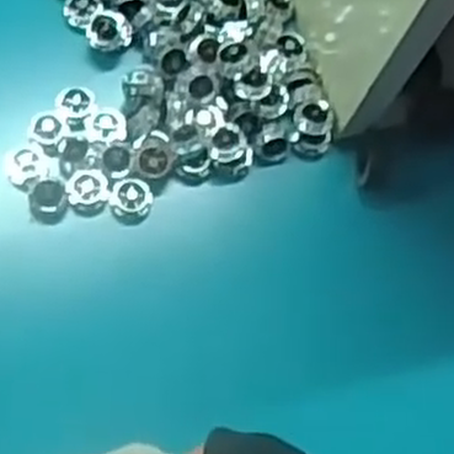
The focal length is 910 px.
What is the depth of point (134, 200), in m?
0.572
